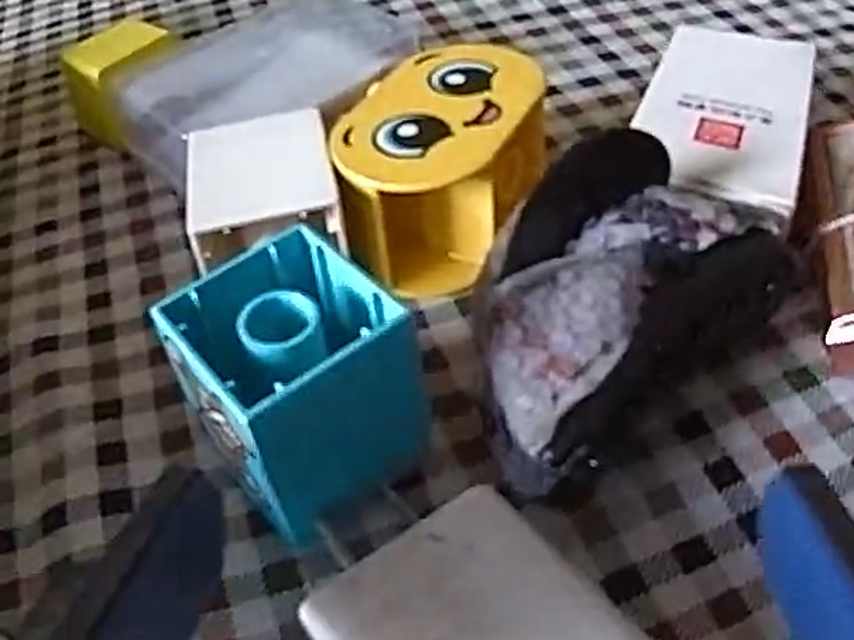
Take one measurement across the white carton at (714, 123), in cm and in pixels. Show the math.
Physical size ≈ 4.1 cm
Opposite edges: (635, 113), (805, 136)
Apparent size = √((805 − 635)² + (136 − 113)²) = 172 px
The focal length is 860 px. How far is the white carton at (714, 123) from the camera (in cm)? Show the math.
Depth = focal length × physical size ÷ apparent size = 860 × 4.1 ÷ 172 = 20.5 cm
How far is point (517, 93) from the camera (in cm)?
19.7
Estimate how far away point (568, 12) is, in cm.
29.7
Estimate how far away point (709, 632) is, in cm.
13.0
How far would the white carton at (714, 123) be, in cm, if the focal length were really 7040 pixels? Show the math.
Depth = focal length × physical size ÷ apparent size = 7040 × 4.1 ÷ 172 = 167.8 cm
